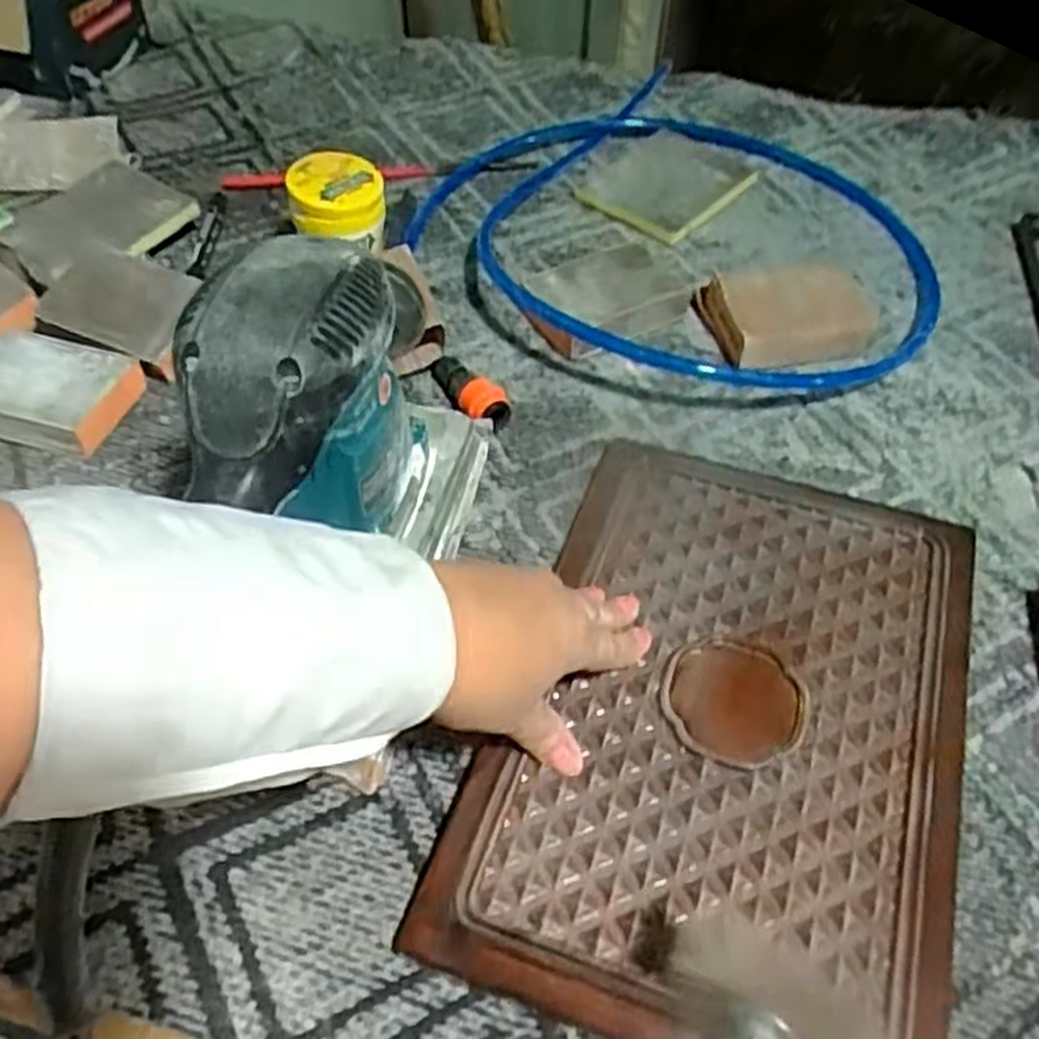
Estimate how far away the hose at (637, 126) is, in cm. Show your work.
Edge pixels: (505, 138), (897, 368)
Physical size ≈ 33.5 cm
Size in the image = √((897 − 505)² + (368 − 138)²) = 454 px
Focal length ≈ 910 px
Distance = focal length × physical size ÷ size in the image = 910 × 33.5 ÷ 454 = 67.1 cm
